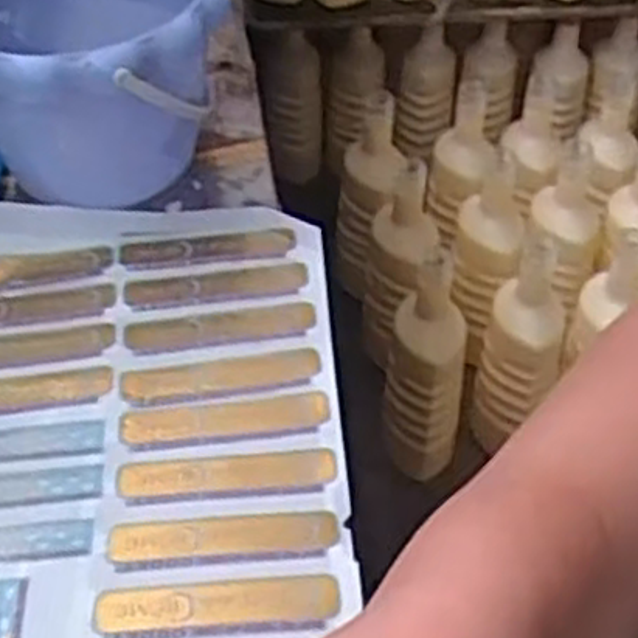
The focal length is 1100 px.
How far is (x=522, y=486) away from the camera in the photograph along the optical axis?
11.49 inches

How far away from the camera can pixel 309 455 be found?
1.584ft

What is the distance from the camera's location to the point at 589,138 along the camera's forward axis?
1247mm

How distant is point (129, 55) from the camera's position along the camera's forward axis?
1.676 feet

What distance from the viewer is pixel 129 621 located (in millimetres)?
424

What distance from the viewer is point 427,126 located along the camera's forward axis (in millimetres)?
1492

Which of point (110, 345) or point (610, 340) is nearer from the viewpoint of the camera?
point (610, 340)

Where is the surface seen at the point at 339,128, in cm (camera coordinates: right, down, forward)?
(2.7, -26.1, 149.1)

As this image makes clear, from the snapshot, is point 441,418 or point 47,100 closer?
point 47,100

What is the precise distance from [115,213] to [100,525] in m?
0.203

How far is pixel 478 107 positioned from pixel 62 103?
2.910 feet

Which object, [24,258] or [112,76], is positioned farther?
[24,258]

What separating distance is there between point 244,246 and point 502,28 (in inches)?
35.55

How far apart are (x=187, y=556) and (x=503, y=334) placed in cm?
65.8

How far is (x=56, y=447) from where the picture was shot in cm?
48.8

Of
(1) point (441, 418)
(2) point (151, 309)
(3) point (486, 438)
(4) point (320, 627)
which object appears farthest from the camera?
(3) point (486, 438)

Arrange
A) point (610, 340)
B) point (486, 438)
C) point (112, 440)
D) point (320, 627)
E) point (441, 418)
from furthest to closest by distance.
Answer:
point (486, 438)
point (441, 418)
point (112, 440)
point (320, 627)
point (610, 340)

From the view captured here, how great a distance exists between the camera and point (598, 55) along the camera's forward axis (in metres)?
1.428

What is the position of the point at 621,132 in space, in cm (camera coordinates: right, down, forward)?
(34.9, -21.5, 126.9)

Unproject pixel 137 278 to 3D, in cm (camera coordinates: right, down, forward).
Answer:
(-9.4, -2.1, 56.3)

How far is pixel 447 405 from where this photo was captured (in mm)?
1048

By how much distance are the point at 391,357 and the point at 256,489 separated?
2.038 feet

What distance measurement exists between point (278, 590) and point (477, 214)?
777 mm
